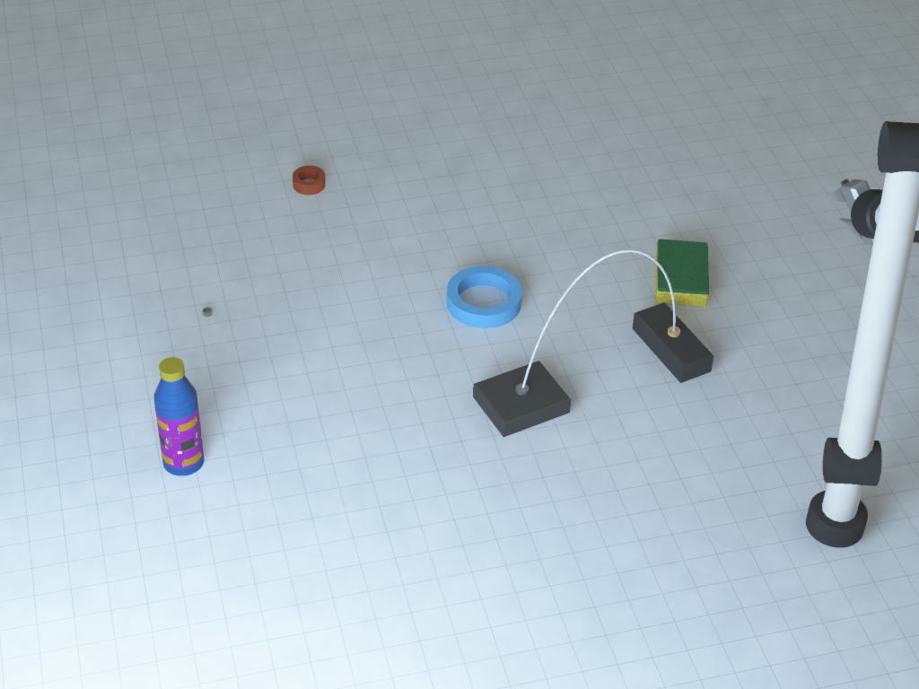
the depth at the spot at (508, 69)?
It's 283 centimeters away.

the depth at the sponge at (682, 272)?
It's 241 centimeters away.

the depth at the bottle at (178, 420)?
It's 207 centimeters away.

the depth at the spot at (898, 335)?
It's 237 centimeters away.

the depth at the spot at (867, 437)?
It's 198 centimeters away.

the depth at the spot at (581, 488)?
It's 214 centimeters away.

